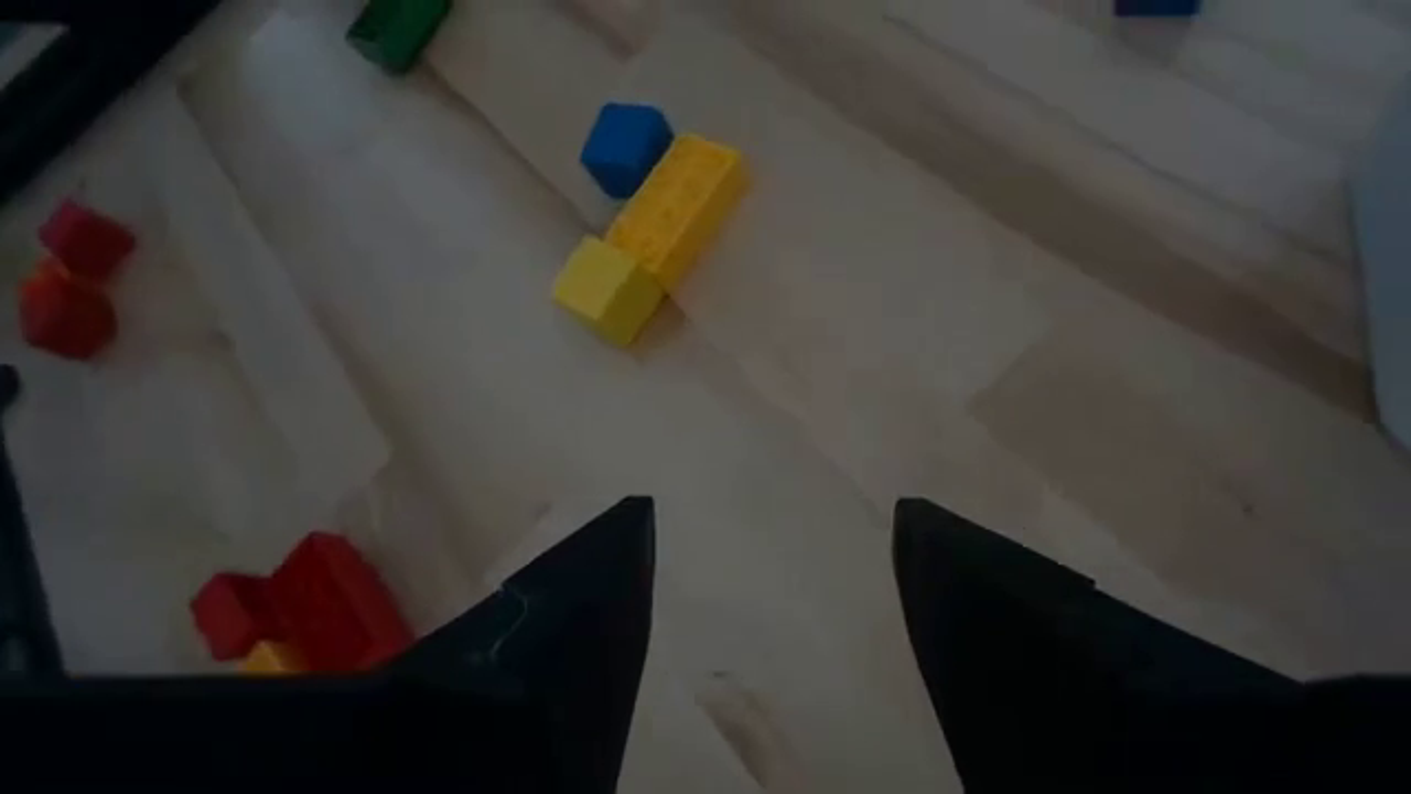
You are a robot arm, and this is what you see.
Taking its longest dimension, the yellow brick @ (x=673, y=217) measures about 0.061m.
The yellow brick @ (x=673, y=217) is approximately 0.036m in width.
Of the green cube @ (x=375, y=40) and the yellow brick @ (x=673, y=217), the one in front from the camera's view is the yellow brick.
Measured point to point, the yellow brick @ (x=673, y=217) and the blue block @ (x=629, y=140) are 0.042m apart.
